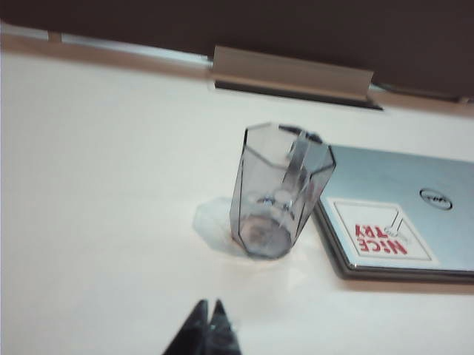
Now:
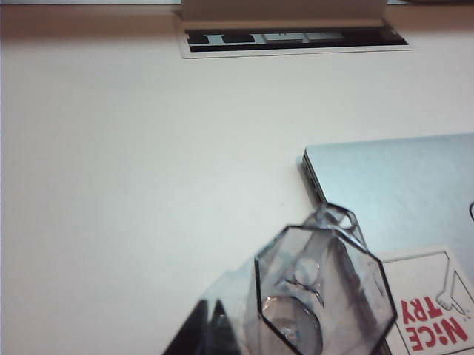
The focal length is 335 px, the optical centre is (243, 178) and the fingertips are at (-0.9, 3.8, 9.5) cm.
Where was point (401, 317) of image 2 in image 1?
[353, 233]
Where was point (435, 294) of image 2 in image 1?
[384, 227]
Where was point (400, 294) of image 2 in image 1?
[354, 221]
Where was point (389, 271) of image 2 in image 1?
[348, 208]
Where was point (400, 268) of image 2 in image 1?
[357, 208]
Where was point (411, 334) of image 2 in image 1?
[360, 242]
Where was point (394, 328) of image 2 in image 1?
[347, 236]
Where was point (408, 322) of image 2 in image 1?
[359, 236]
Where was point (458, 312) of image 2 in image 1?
[402, 239]
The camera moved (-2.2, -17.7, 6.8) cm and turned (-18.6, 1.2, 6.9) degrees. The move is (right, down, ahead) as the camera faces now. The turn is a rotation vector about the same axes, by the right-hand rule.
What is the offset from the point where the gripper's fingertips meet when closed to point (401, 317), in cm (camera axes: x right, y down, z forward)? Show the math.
Same point in image 1: (353, 233)
Lens distortion: small
Corrected for the turn = (353, 233) rotated by (18.6, -1.2, -6.9) degrees = (345, 110)
Shift in y = 110 - 317 = -207 px
Pixels from centre = 110 - 178 = -68 px
Depth = (focal length * move down - pixels from centre * move ahead) / shift = (335 * (-17.7) - (-68) * 6.8) / (-207) = (-5929.5 - (-462.4)) / (-207) = -5467.1 / (-207) = 26.4 cm
Right of the camera ~ 12.3 cm
Down from the camera ~ 10.9 cm
Offset = (right, down, depth) - fingertips = (12.3, 10.9, 26.4) - (-0.9, 3.8, 9.5) = (13.2, 7.1, 16.9) cm
Would closing now pinch that exact spot? no
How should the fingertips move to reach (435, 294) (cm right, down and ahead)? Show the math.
Same point in image 1: (384, 227)
Lens distortion: small
Corrected for the turn = (384, 227) rotated by (18.6, -1.2, -6.9) degrees = (376, 100)
Shift in y = 100 - 294 = -194 px
Pixels from centre = 100 - 178 = -78 px
Depth = (focal length * move down - pixels from centre * move ahead) / shift = (335 * (-17.7) - (-78) * 6.8) / (-194) = (-5929.5 - (-530.4)) / (-194) = -5399.1 / (-194) = 27.8 cm
Right of the camera = (x - centre x) * depth / focal length = (435 - 243) * 27.8 / 335 = 15.9 cm
Down from the camera = (y - centre y) * depth / focal length = (294 - 178) * 27.8 / 335 = 9.6 cm
Offset = (right, down, depth) - fingertips = (15.9, 9.6, 27.8) - (-0.9, 3.8, 9.5) = (16.8, 5.8, 18.3) cm
Would closing now pinch that exact spot? no
